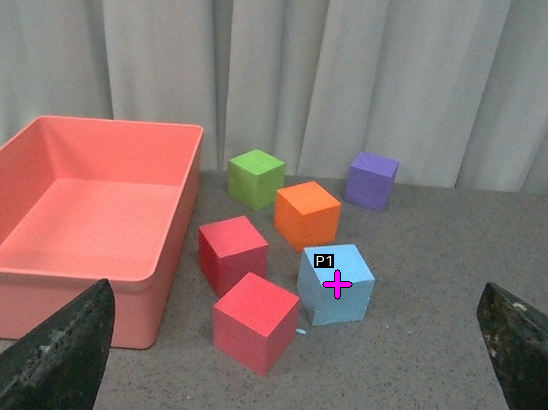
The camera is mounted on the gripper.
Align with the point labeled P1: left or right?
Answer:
right
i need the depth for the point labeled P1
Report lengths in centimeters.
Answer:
42.9 cm
